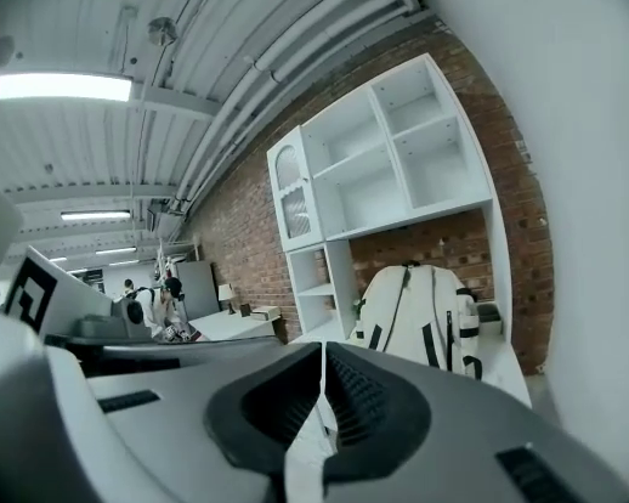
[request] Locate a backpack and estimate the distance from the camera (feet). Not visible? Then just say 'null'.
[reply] 420,311, 1.5 ft
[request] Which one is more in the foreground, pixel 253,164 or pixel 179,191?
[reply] pixel 253,164
